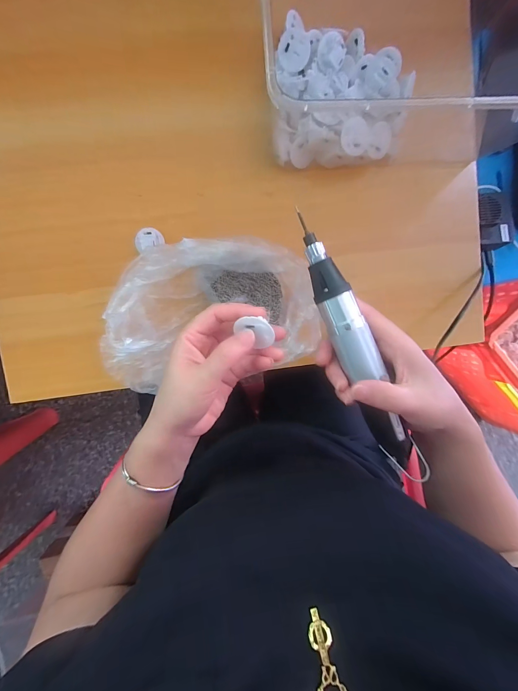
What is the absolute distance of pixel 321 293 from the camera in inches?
9.44

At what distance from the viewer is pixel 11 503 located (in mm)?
909

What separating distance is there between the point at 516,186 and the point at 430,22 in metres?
0.286

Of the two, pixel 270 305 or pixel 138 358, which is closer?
pixel 138 358

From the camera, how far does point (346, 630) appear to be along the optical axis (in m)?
0.181

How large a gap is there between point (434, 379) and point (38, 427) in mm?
916

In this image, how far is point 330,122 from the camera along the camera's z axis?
32.5 cm

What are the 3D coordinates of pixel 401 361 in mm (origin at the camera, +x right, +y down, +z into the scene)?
(112, 13, 233)

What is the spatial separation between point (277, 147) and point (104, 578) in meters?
0.468

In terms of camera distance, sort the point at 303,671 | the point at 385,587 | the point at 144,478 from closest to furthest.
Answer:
the point at 303,671
the point at 385,587
the point at 144,478

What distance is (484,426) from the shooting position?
1.100 metres

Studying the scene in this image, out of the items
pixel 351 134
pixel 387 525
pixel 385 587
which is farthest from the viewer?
pixel 351 134

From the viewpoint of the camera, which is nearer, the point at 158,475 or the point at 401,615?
the point at 401,615

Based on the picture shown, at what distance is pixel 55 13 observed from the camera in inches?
12.65

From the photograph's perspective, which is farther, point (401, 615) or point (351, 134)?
point (351, 134)

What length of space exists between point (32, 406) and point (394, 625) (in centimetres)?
100.4

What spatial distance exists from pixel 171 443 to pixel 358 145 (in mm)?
353

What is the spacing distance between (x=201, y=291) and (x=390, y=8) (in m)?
0.437

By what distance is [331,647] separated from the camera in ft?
0.578

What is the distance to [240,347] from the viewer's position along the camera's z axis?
22.3cm

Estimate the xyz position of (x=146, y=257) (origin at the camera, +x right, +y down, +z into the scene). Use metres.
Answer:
(-0.117, -0.091, 0.307)

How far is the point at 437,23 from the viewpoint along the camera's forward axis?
37.4cm

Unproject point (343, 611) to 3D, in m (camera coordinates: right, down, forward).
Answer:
(0.053, 0.168, 0.187)
